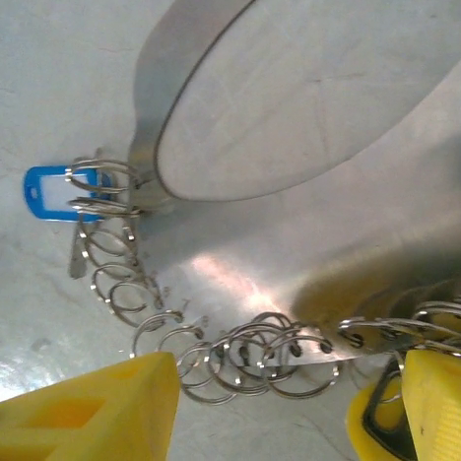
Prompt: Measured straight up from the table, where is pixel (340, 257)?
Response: 0mm.

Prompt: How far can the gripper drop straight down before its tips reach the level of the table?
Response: 24mm.

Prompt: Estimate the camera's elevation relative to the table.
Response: 100mm.

